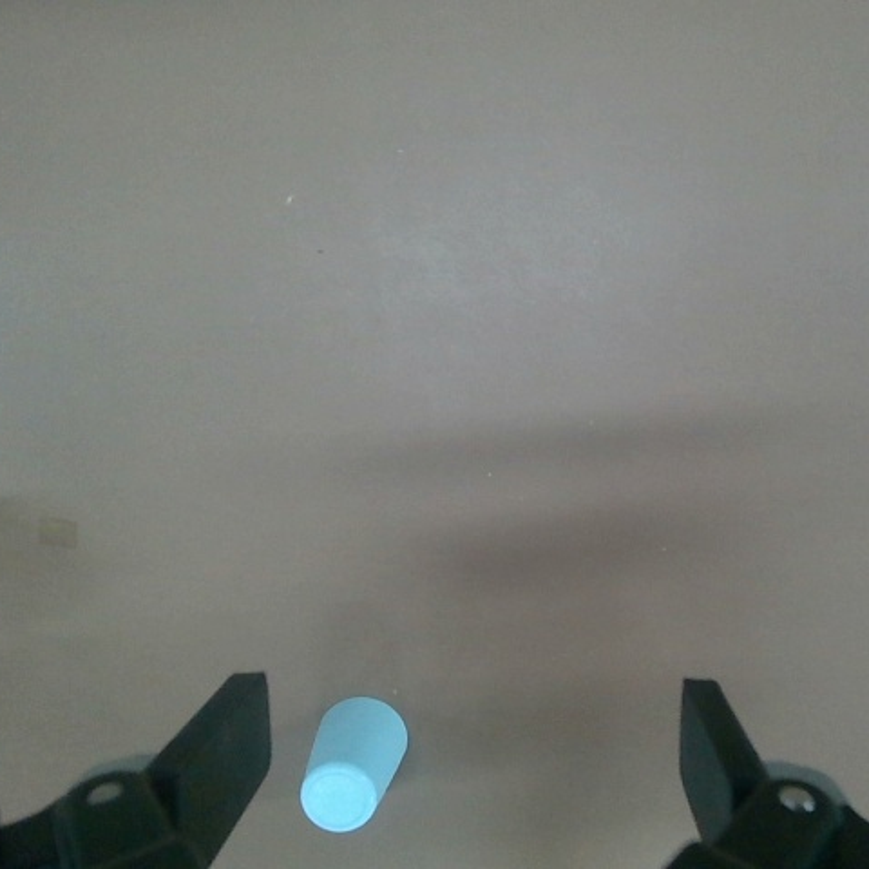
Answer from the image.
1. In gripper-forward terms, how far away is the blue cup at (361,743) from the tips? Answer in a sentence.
Moving straight along its axis, the tool tip reaches the level of the blue cup at (361,743) after 346 mm.
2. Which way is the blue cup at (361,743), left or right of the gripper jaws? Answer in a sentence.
For alignment with the blue cup at (361,743), the direction of travel is left.
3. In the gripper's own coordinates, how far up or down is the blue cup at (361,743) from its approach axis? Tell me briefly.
The gripper should go 215 mm down.
